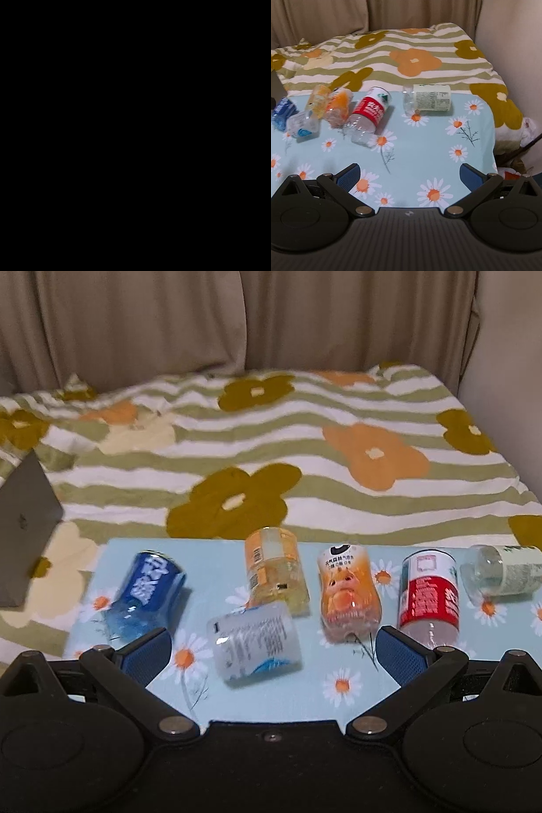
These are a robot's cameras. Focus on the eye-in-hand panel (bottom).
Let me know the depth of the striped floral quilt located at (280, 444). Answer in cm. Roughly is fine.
80 centimeters.
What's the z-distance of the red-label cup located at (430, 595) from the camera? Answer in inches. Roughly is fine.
11 inches.
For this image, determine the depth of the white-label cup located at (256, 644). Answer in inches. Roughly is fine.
10 inches.
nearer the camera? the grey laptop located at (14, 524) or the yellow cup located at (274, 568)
The yellow cup.
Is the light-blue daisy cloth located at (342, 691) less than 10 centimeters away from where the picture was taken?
No.
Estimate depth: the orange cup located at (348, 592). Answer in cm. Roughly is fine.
29 centimeters.
